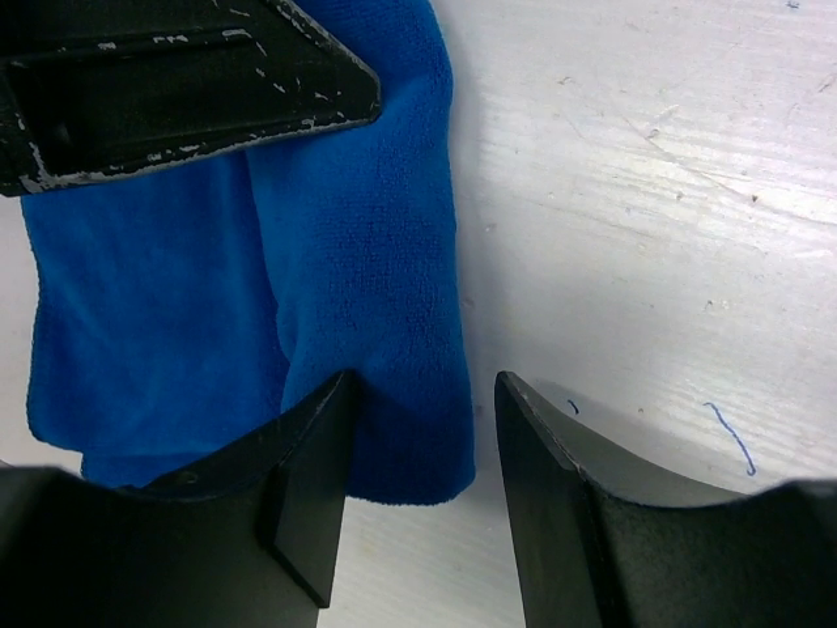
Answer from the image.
gap between jaw tips and the blue cloth at (211, 287)? -> 9.3 cm.
